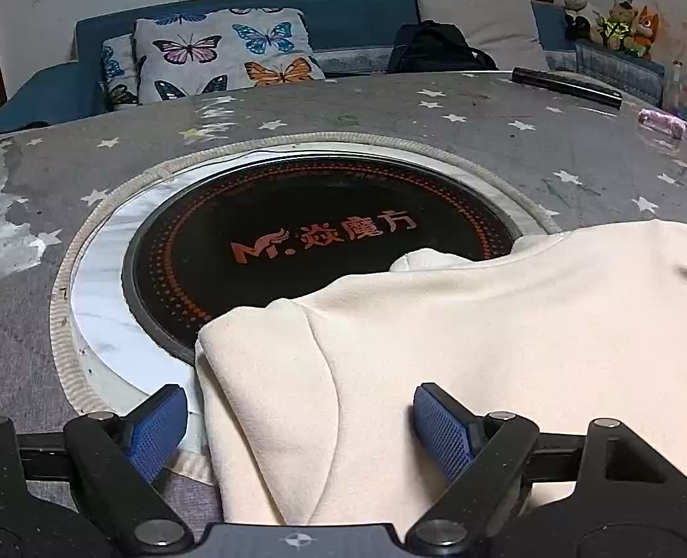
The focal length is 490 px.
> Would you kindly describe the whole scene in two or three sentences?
A table with a grey, star-patterned cover has a round black panel set in its middle, with a folded piece of cream fabric lying partly over it. Behind the table is a blue sofa with patterned cushions, a dark bag and some small plush toys. Two dark gripper fingers with blue pads reach in from the bottom of the view.
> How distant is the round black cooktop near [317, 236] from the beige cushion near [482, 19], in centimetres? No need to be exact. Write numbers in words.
One hundred ninety-five centimetres.
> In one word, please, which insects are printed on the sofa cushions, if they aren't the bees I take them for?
Butterflies
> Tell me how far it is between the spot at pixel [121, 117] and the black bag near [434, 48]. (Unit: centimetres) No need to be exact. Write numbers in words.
One hundred fifty centimetres.
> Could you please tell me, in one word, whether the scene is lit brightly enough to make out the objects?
Yes
